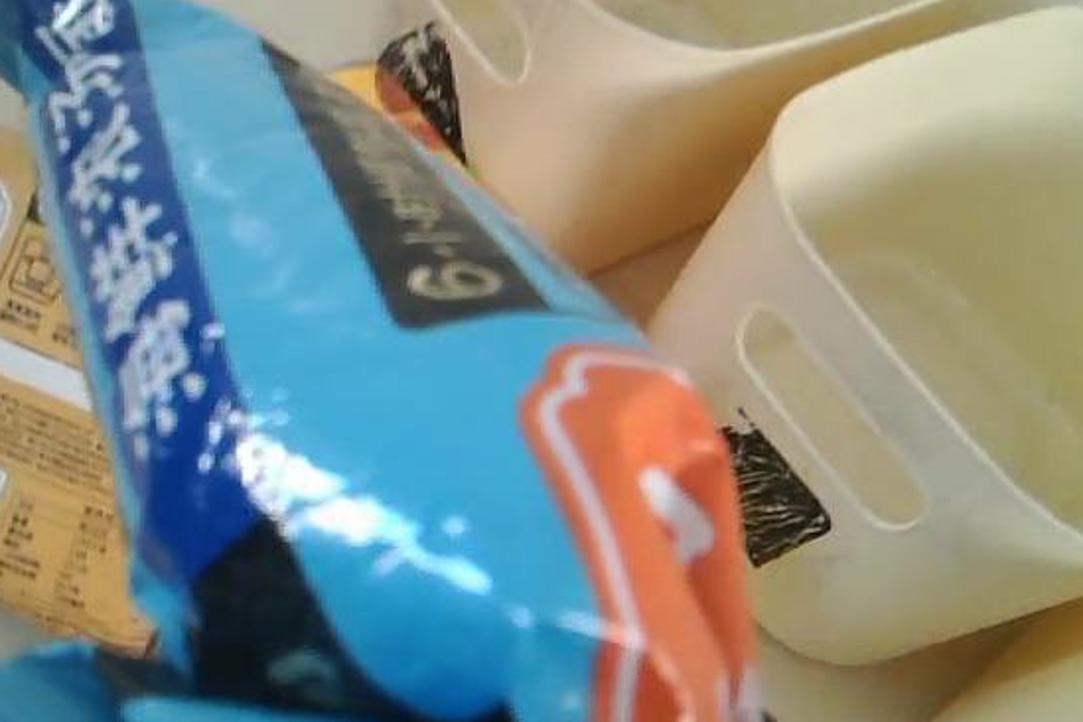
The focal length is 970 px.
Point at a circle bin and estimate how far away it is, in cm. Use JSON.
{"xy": [932, 478], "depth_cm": 27.7}
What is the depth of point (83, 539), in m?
0.291
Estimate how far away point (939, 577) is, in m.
0.301
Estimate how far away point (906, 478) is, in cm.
29.2
